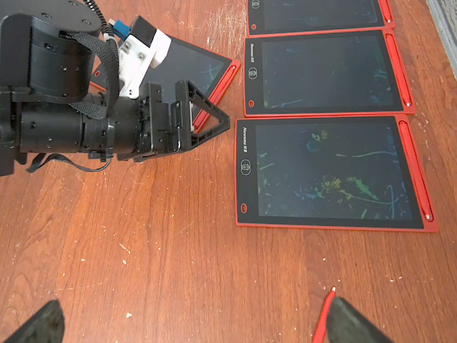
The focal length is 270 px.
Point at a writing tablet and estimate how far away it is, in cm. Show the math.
Location: (332, 74)
Edges: (245, 75), (405, 71)
Size in pixels = sqrt((405 - 245)^2 + (75 - 71)^2) = 160 px
Physical size: about 22.7 cm
Depth = focal length * physical size / size in pixels = 270 * 22.7 / 160 = 38.3 cm
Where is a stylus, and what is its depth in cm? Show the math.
Location: (407, 140)
Edges: (402, 120), (429, 221)
Size in pixels = sqrt((429 - 402)^2 + (221 - 120)^2) = 105 px
Physical size: about 12.3 cm
Depth = focal length * physical size / size in pixels = 270 * 12.3 / 105 = 31.6 cm
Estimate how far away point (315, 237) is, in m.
0.32
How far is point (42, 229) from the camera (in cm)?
36.4
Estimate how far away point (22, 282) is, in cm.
34.0
